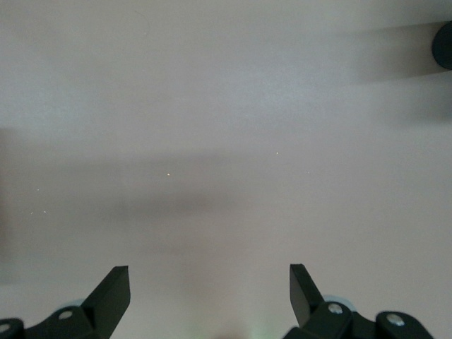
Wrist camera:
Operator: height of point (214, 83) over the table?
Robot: 0.0in
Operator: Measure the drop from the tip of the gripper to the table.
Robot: 17.6in
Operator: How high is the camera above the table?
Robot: 23.5in
